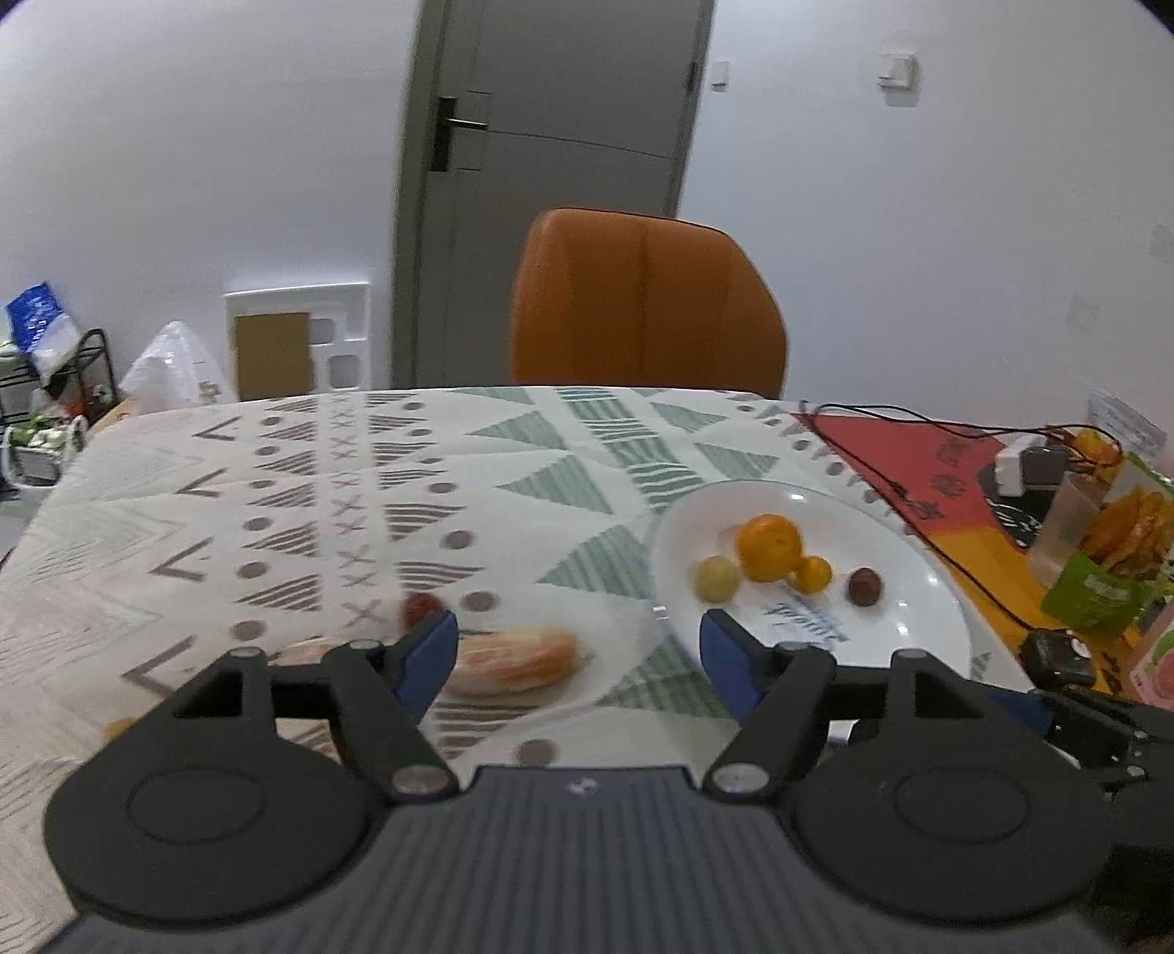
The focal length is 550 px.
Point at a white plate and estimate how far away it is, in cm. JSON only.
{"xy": [910, 632], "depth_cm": 28.9}
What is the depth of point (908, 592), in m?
0.307
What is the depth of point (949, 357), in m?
0.807
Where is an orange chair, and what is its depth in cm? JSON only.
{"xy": [646, 301], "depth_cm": 79.7}
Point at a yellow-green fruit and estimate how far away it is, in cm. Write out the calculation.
Location: (717, 578)
Opposite edges: (702, 601), (728, 559)
Span in the image = √((728 - 702)² + (601 - 559)²) = 49 px
Actual span ≈ 2.8 cm
Distance = focal length · actual span / span in the image = 550 · 2.8 / 49 = 31.4 cm
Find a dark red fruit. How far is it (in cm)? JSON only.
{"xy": [863, 585], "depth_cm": 31.1}
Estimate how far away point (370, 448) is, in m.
0.391
